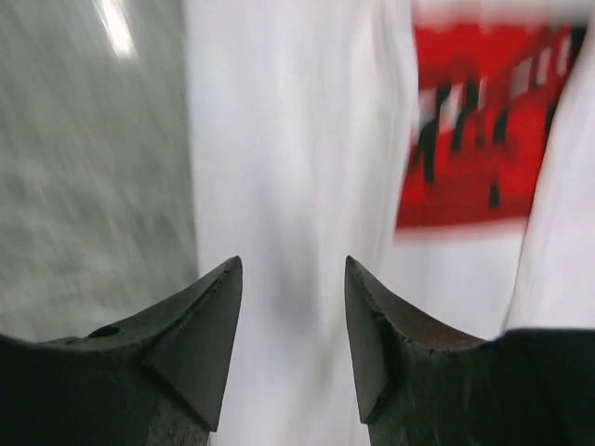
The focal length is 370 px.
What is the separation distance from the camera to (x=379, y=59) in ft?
0.591

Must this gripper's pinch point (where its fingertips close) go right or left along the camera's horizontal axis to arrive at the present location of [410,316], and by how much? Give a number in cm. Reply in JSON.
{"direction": "right", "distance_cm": 3.1}

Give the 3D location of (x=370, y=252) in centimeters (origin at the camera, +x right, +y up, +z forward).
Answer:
(4.0, -1.9, 22.3)

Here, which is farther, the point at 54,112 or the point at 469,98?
the point at 469,98

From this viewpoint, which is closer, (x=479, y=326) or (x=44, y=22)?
(x=44, y=22)

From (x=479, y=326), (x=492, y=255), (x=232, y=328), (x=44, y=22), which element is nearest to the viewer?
(x=232, y=328)

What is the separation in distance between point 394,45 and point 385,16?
0.014 meters

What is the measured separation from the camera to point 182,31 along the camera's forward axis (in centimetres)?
17.0

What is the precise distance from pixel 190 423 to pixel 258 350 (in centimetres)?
16.2

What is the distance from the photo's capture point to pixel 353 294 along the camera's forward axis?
0.116m

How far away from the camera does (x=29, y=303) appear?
0.682 ft

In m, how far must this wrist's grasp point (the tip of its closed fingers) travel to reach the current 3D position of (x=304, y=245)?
0.068

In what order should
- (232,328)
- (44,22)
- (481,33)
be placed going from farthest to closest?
(481,33) > (44,22) > (232,328)

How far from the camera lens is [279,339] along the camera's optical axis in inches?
9.47

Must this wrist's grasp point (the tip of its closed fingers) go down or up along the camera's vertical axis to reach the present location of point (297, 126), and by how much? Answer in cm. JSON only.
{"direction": "up", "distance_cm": 6.7}

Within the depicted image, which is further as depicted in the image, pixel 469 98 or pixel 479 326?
pixel 479 326

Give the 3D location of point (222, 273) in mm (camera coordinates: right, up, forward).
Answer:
(-28, -18, 123)

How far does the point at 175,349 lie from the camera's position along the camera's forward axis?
0.248 feet

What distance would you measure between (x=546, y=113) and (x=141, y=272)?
249mm

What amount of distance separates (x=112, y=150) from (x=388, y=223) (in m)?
0.155

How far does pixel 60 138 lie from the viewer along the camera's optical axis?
179 mm

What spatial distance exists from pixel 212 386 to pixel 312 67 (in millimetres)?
146

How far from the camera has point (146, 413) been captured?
0.065 m

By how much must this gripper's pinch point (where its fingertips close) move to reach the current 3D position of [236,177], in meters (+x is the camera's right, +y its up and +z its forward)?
(-0.032, 0.042, 0.049)

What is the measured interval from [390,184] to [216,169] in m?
0.096

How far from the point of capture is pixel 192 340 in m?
0.087

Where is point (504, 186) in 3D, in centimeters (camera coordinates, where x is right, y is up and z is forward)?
(12.0, 2.1, 22.0)
